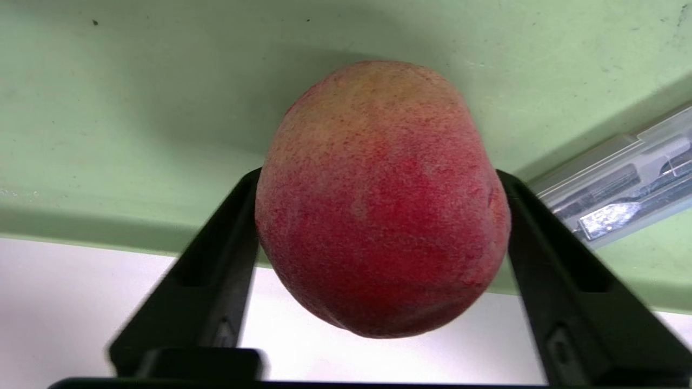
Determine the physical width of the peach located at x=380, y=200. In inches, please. ~2.3 inches
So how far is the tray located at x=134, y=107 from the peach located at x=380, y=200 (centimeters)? ~10.3 centimeters
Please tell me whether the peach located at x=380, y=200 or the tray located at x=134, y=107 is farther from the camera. the tray
